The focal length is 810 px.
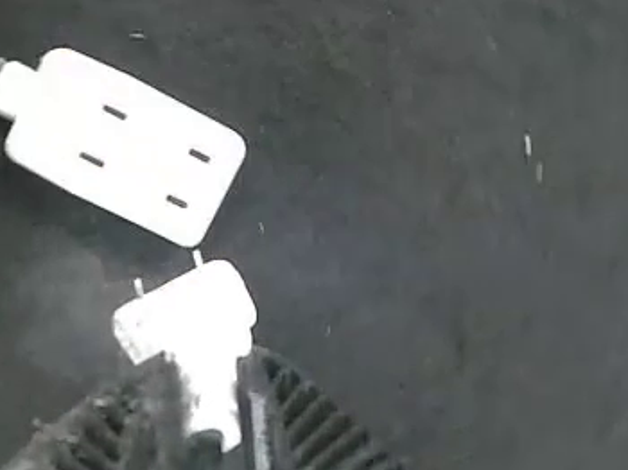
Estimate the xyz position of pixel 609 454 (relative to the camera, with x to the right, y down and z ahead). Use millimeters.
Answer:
(92, 69, 261)

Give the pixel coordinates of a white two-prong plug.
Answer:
(191, 323)

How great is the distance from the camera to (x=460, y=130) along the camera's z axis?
22.8 cm

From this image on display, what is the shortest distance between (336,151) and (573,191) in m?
0.07

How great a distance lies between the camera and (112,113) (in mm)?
188

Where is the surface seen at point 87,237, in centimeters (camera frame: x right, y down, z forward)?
(-5.7, 0.1, 20.1)

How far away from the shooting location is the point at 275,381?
12.5 centimetres

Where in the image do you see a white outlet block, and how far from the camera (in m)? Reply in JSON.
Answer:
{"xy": [122, 144], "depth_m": 0.189}

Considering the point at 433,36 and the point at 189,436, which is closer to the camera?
the point at 189,436

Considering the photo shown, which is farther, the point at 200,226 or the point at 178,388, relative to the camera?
the point at 200,226

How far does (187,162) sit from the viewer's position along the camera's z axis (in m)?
0.19

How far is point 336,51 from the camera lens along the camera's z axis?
8.43 inches

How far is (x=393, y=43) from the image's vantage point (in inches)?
8.61

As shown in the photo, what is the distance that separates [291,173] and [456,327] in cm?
6.7

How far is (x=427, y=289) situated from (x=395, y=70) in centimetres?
6.1

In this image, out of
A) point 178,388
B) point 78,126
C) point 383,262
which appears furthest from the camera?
point 383,262

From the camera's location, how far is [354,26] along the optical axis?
215 mm

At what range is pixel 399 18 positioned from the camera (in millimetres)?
218

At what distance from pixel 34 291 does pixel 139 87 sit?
57mm
